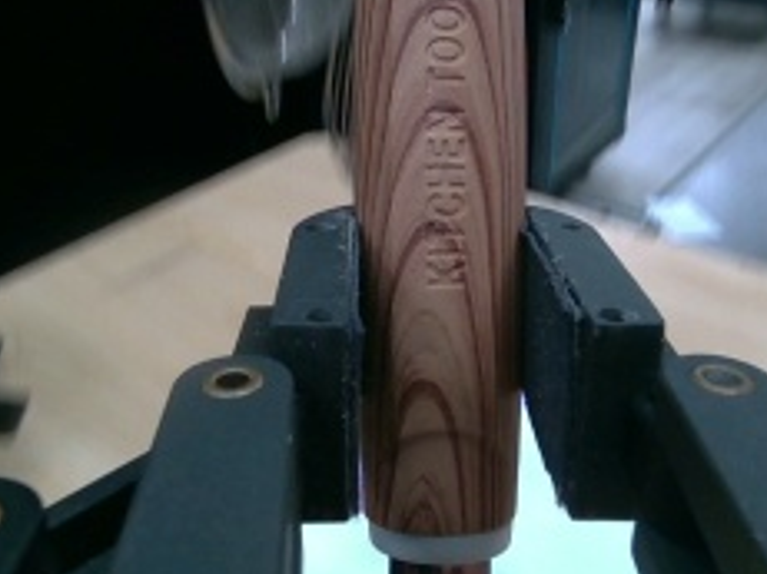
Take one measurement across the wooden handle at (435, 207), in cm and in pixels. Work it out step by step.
True size ≈ 2.1 cm
Edges: (356, 207), (522, 207)
Apparent size = 522 - 356 = 166 px
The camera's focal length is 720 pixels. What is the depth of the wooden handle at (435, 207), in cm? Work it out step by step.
Depth = focal length × true size / apparent size = 720 × 2.1 / 166 = 9.1 cm
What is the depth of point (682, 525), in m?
0.07
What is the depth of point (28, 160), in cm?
120.6
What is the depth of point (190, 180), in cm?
147.4
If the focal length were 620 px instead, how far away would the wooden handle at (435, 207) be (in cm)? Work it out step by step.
Depth = focal length × true size / apparent size = 620 × 2.1 / 166 = 7.8 cm
